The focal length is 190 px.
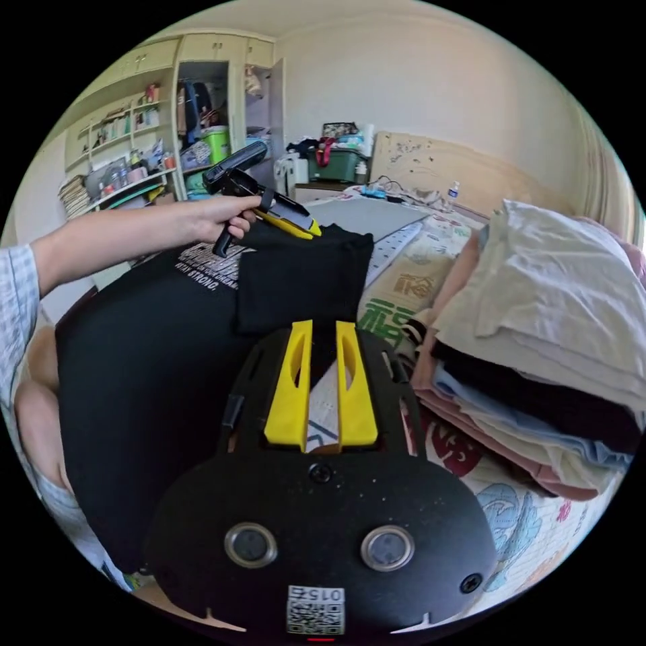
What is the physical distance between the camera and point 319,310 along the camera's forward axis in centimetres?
24.4

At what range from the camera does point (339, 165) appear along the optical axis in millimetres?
1305

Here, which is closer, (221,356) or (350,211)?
(221,356)

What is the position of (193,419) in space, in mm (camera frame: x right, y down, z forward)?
(-128, 88, 147)

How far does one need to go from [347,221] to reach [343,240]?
253 mm

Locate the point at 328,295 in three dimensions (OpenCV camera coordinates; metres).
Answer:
(0.005, -0.047, 0.264)

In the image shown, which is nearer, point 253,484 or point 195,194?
point 253,484

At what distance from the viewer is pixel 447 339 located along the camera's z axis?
5.11 inches

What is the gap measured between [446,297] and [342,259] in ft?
0.65

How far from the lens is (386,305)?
277 mm

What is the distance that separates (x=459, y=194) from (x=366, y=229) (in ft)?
4.72

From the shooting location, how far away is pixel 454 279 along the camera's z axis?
0.750ft

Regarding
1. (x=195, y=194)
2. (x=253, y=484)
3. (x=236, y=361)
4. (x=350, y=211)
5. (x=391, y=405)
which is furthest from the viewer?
(x=195, y=194)

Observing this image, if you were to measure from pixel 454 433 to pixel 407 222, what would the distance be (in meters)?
0.76

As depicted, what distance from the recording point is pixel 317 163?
4.505 feet

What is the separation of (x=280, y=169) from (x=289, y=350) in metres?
2.05

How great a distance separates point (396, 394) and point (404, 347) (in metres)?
0.12

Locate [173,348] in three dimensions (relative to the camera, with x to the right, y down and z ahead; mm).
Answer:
(-192, 25, 195)

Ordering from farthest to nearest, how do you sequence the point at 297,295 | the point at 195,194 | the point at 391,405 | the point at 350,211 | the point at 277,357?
the point at 195,194 > the point at 350,211 > the point at 297,295 > the point at 277,357 > the point at 391,405

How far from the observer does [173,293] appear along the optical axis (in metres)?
0.28

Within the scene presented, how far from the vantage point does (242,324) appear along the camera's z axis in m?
0.22

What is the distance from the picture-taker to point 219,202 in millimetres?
216

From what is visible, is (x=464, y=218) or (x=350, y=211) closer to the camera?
(x=350, y=211)
